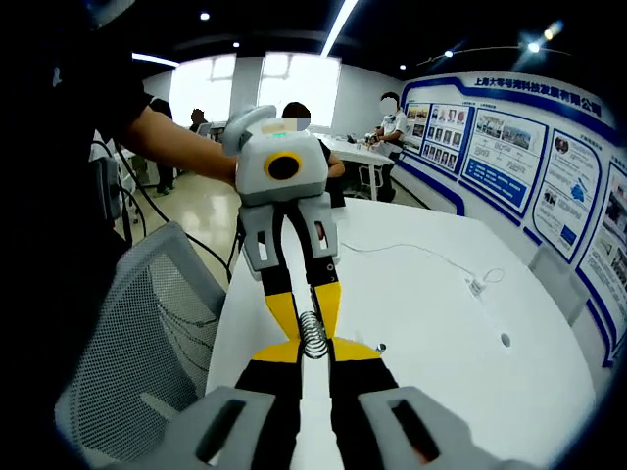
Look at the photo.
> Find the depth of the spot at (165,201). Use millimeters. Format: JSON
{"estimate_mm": 2268}
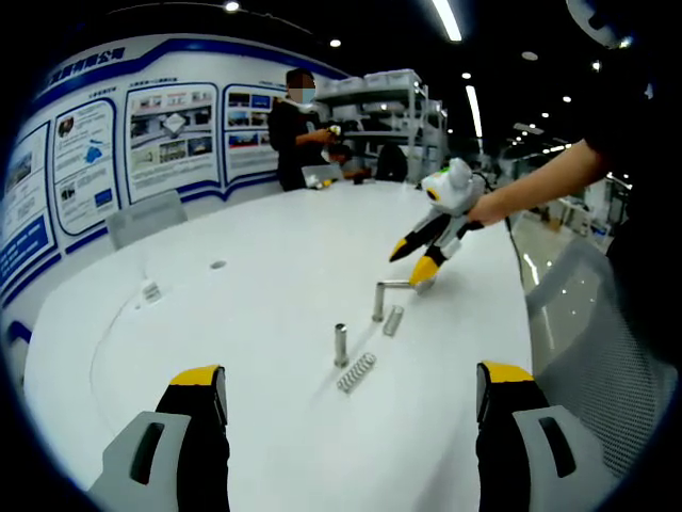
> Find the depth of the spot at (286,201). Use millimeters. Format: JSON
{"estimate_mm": 1050}
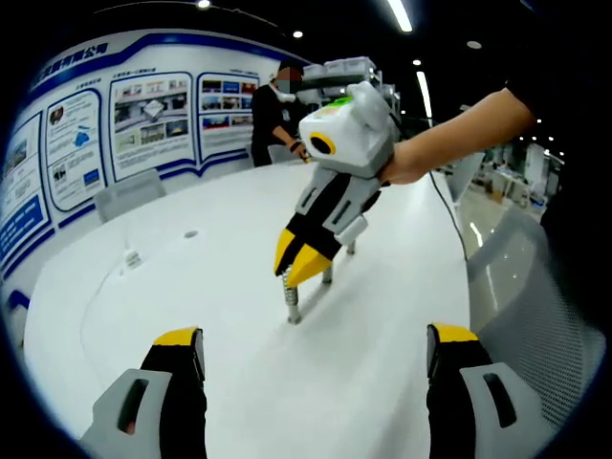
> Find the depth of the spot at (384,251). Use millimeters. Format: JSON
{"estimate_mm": 389}
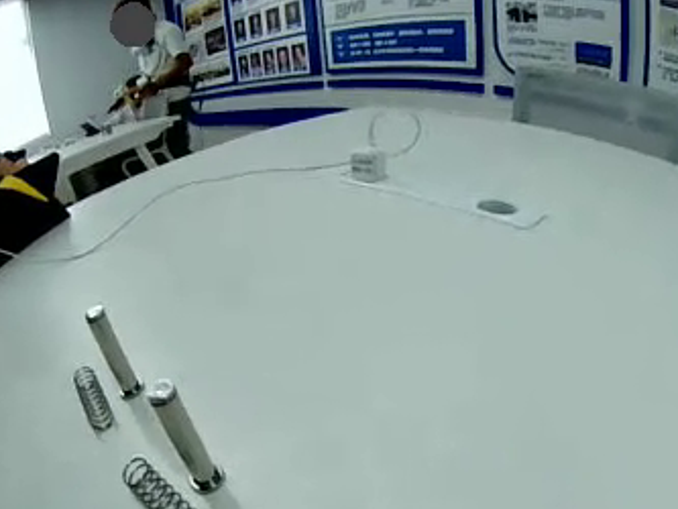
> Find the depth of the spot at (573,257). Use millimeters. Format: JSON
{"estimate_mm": 318}
